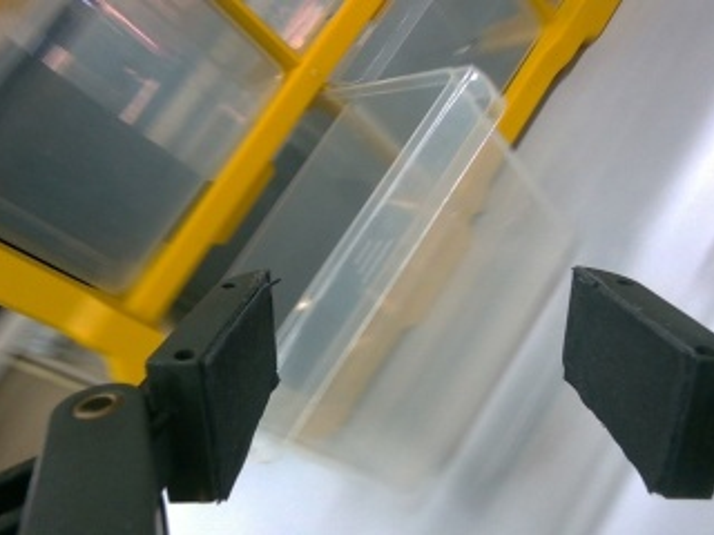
please estimate depth for pixel x=248, y=306
Answer in a sentence.
From the viewpoint of this photo, pixel x=248, y=306 is 87 millimetres away.
How far from the camera would you say pixel x=170, y=65 is? Answer in a sentence.
Pixel x=170, y=65 has a depth from the camera of 184 millimetres.
Estimate how far from the lens pixel x=621, y=400 is. Answer in a sentence.
The scene depth at pixel x=621, y=400 is 79 millimetres.
what is distance of pixel x=193, y=290 to the camera
Answer in a sentence.
The estimated depth of pixel x=193, y=290 from the camera is 200 millimetres.
Need depth of pixel x=541, y=368 from the camera. Answer in a sentence.
The depth of pixel x=541, y=368 is 182 millimetres.
Please give distance of pixel x=248, y=306 from pixel x=161, y=52. Answer in a sentence.
The distance separating pixel x=248, y=306 and pixel x=161, y=52 is roughly 139 millimetres.
What's the z-distance of pixel x=132, y=183 from the camera? Answer in a sentence.
The image puts pixel x=132, y=183 at a depth of 186 millimetres.
Compute the norm of the vector from pixel x=170, y=65 to pixel x=541, y=368. Answer in a sentence.
A straight line from pixel x=170, y=65 to pixel x=541, y=368 would be 181 millimetres long.
